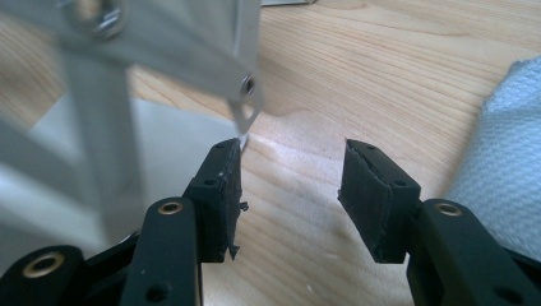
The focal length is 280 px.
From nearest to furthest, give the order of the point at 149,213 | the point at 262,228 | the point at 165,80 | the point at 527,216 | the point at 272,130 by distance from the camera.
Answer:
the point at 149,213 → the point at 527,216 → the point at 262,228 → the point at 272,130 → the point at 165,80

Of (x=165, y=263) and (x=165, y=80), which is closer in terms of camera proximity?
(x=165, y=263)

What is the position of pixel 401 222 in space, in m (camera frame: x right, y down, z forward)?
(0.035, 0.018, 0.074)

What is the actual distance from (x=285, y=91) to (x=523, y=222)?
117 millimetres

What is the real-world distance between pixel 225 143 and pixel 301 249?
0.179 feet

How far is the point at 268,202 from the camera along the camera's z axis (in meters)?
0.127

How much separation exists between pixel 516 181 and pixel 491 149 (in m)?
0.015

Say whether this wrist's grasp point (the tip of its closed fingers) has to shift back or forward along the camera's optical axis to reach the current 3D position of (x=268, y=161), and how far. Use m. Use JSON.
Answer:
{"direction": "forward", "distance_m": 0.025}

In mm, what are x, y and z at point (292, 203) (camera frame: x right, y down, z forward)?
(11, 22, 125)

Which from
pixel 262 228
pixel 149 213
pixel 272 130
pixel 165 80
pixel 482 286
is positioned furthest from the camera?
pixel 165 80

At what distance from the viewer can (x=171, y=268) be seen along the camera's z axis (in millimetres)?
52

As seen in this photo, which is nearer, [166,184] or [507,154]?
[507,154]

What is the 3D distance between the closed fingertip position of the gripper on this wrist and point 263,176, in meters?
0.025

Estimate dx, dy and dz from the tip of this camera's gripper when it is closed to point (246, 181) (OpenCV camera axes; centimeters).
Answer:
(-2.0, 0.5, 2.1)

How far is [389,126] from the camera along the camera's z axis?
138mm

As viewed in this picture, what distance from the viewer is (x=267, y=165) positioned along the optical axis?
0.449 ft

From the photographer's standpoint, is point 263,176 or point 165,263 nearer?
point 165,263

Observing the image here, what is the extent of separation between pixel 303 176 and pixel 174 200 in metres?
0.071

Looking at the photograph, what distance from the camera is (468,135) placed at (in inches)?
5.10

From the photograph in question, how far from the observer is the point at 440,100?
0.141 metres

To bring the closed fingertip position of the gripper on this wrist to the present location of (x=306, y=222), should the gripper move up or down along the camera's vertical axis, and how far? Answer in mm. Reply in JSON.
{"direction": "down", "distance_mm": 22}

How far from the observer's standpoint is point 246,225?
0.403ft

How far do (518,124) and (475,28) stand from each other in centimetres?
8.8

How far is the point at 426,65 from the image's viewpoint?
6.06 inches

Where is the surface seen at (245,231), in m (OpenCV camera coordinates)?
(-0.010, 0.034, 0.122)

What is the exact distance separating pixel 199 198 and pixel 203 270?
0.057 meters

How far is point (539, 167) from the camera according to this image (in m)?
0.097
